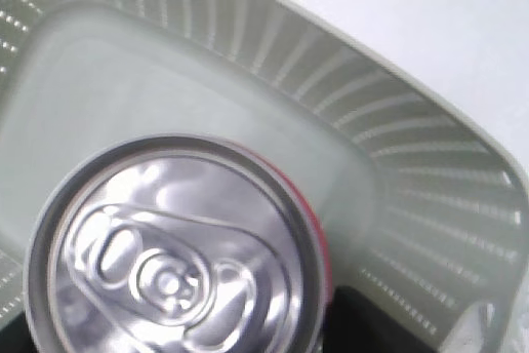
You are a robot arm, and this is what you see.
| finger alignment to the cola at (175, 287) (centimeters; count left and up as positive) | (0.5, 2.3) |
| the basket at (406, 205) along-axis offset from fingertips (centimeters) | 8.4 |
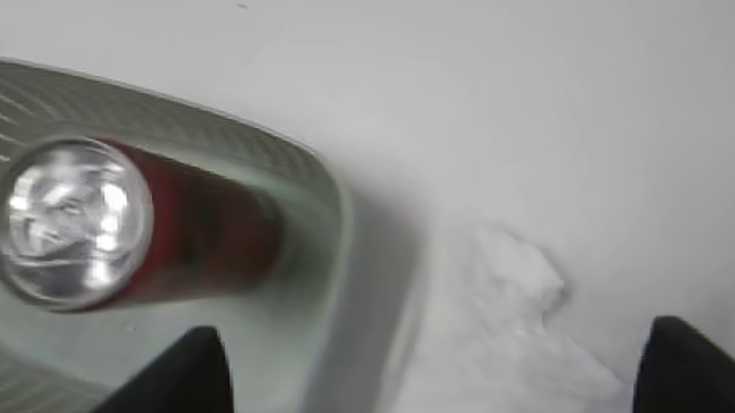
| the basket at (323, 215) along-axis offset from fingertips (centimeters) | 23.9 |
